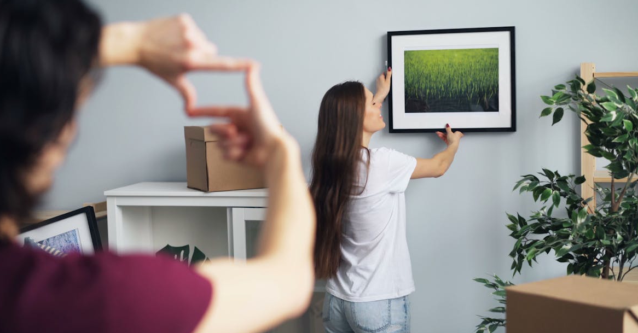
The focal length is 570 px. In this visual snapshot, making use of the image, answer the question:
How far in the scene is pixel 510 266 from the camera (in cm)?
251

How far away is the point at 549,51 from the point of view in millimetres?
2403

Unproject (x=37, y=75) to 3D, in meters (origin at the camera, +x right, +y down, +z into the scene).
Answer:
(-0.25, -0.08, 0.50)

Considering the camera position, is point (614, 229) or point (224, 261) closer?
point (224, 261)

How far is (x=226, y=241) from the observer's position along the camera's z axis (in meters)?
2.69

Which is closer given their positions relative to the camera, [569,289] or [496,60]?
[569,289]

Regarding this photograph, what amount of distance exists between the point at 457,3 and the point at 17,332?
229 cm

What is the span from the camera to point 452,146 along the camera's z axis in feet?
7.89

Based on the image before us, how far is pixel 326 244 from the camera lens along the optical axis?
2.07 m

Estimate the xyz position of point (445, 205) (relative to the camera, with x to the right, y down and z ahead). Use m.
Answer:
(0.57, 0.17, 2.53)

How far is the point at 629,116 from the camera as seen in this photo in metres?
1.85

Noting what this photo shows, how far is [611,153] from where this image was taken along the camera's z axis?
1.93 metres

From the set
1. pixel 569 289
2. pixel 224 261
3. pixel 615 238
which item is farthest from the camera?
pixel 615 238

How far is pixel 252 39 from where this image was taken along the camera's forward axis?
2.62 m

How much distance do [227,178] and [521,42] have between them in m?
1.38

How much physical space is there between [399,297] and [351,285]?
0.62 feet

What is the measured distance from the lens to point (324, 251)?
2.07 metres

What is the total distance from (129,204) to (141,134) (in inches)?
19.0

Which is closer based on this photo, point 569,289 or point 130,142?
point 569,289

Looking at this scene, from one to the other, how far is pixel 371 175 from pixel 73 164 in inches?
62.6

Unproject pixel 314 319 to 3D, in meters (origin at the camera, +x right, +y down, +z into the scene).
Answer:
(-0.02, 0.69, 2.56)

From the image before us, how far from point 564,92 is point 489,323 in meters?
1.06

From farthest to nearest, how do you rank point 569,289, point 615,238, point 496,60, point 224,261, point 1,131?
point 496,60
point 615,238
point 569,289
point 224,261
point 1,131
